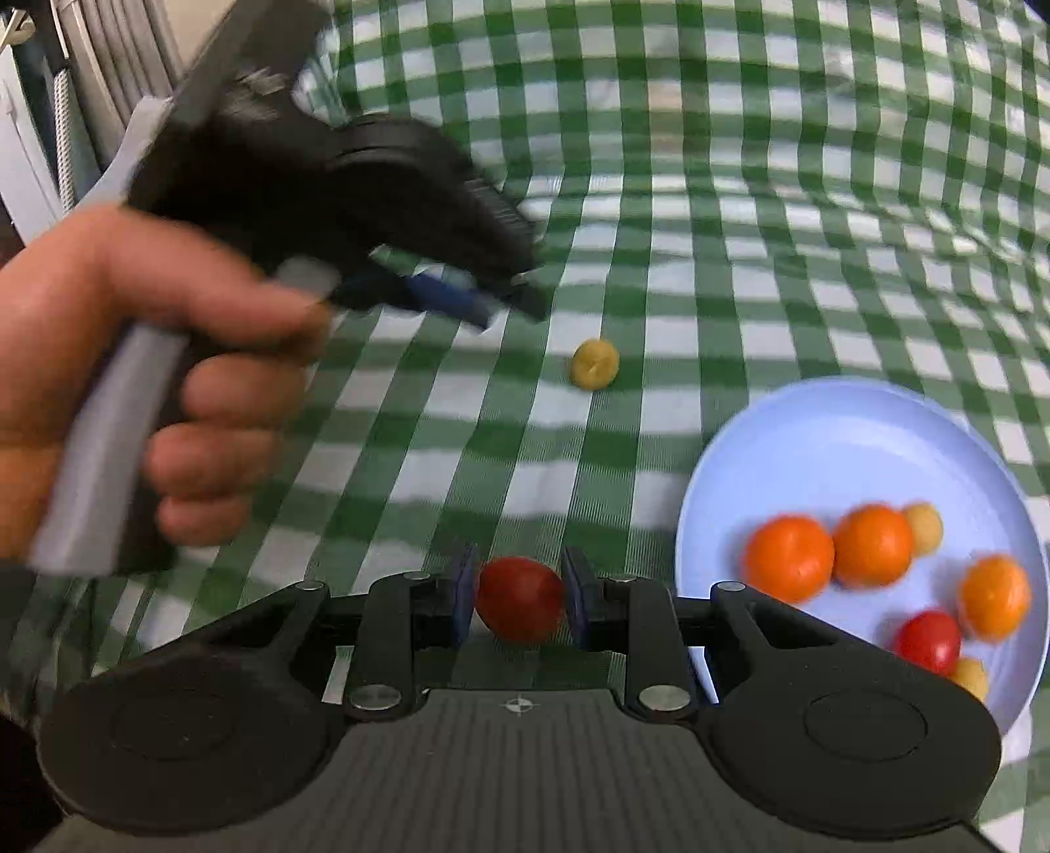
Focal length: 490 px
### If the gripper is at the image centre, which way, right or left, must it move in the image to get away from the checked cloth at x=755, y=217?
left

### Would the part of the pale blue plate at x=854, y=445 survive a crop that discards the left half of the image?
yes

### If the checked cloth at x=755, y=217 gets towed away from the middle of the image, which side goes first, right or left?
right

